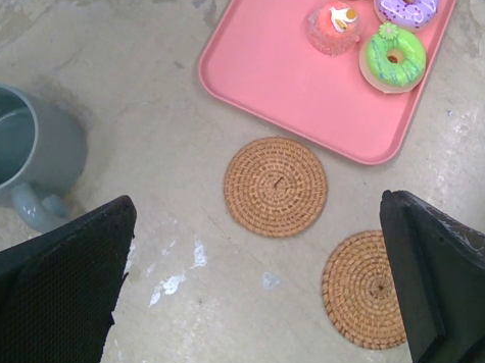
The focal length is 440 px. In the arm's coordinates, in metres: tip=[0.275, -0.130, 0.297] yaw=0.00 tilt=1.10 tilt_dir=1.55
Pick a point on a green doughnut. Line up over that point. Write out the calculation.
Green doughnut: pixel (396, 58)
Where the gripper would land: (263, 234)
Error right in the image ≈ 0.130 m
Error up in the image ≈ 0.172 m
Image right, in the arm's axes = (cos(yaw), sin(yaw)) = (cos(0.00), sin(0.00)) = (1.000, 0.000)
Image up, in the arm's axes = (-sin(yaw), cos(yaw)) = (0.000, 1.000)
Move = error right · image right + error up · image up = 0.130 · (1.000, 0.000) + 0.172 · (0.000, 1.000) = (0.130, 0.172) m
Goal = tip + move = (0.275, -0.130) + (0.130, 0.172) = (0.405, 0.042) m
Distance to move = √(0.130² + 0.172²) = 0.216 m
Already lined up (within 0.02 m)? 0.216 ≥ 0.02, so no
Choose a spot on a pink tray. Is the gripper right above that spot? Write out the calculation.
Pink tray: pixel (267, 73)
Where the gripper would land: (263, 234)
Error right in the image ≈ 0.000 m
Error up in the image ≈ 0.162 m
Image right, in the arm's axes = (cos(yaw), sin(yaw)) = (cos(0.00), sin(0.00)) = (1.000, 0.000)
Image up, in the arm's axes = (-sin(yaw), cos(yaw)) = (0.000, 1.000)
Move = error right · image right + error up · image up = 0.000 · (1.000, 0.000) + 0.162 · (0.000, 1.000) = (0.000, 0.162) m
Goal = tip + move = (0.275, -0.130) + (0.000, 0.162) = (0.275, 0.032) m
Distance to move = √(0.000² + 0.162²) = 0.162 m
Lined up (within 0.02 m)? 0.162 ≥ 0.02, so no
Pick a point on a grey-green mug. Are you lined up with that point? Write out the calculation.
Grey-green mug: pixel (2, 142)
Where the gripper would land: (263, 234)
Error right in the image ≈ -0.247 m
Error up in the image ≈ 0.080 m
Image right, in the arm's axes = (cos(yaw), sin(yaw)) = (cos(0.00), sin(0.00)) = (1.000, 0.000)
Image up, in the arm's axes = (-sin(yaw), cos(yaw)) = (0.000, 1.000)
Move = error right · image right + error up · image up = -0.247 · (1.000, 0.000) + 0.080 · (0.000, 1.000) = (-0.247, 0.080) m
Goal = tip + move = (0.275, -0.130) + (-0.247, 0.080) = (0.028, -0.050) m
Distance to move = √((-0.247)² + 0.080²) = 0.260 m
Lined up (within 0.02 m)? 0.260 ≥ 0.02, so no
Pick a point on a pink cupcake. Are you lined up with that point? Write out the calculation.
Pink cupcake: pixel (333, 21)
Where the gripper would land: (263, 234)
Error right in the image ≈ 0.065 m
Error up in the image ≈ 0.207 m
Image right, in the arm's axes = (cos(yaw), sin(yaw)) = (cos(0.00), sin(0.00)) = (1.000, 0.000)
Image up, in the arm's axes = (-sin(yaw), cos(yaw)) = (0.000, 1.000)
Move = error right · image right + error up · image up = 0.065 · (1.000, 0.000) + 0.207 · (0.000, 1.000) = (0.065, 0.207) m
Goal = tip + move = (0.275, -0.130) + (0.065, 0.207) = (0.340, 0.077) m
Distance to move = √(0.065² + 0.207²) = 0.217 m
Lined up (within 0.02 m)? 0.217 ≥ 0.02, so no
